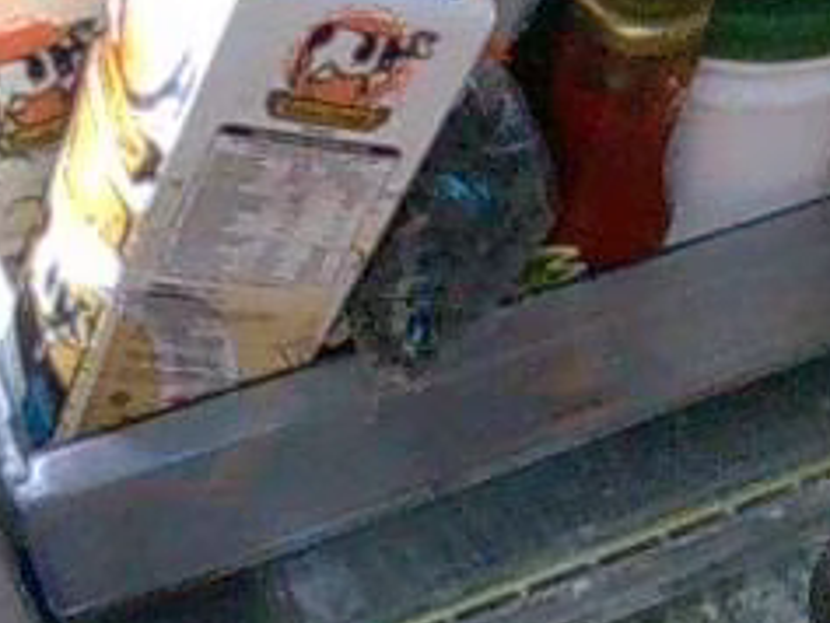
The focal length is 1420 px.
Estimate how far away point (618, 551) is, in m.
0.504
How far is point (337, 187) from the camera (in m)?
0.356
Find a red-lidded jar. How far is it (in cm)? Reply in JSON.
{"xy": [625, 61], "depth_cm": 37.6}
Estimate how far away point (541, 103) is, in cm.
40.5
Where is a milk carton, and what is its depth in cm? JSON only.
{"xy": [299, 8], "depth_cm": 31.0}
